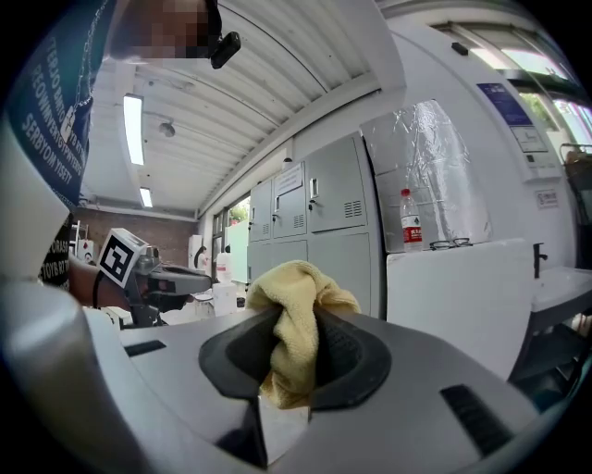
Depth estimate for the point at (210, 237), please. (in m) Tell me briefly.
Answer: About 4.02 m from the camera.
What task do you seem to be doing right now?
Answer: Handling a yellow cloth
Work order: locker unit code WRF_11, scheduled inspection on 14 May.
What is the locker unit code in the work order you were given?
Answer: The locker unit code is WRF_11.
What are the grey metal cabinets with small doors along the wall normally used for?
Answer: Storing belongings
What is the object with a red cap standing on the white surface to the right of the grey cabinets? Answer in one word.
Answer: Bottle
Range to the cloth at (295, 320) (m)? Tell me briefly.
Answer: Maybe 0.09 m.
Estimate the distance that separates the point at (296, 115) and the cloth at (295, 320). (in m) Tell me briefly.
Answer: It's about 1.98 m.
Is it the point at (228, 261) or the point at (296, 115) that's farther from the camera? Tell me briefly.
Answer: Probably the point at (228, 261).
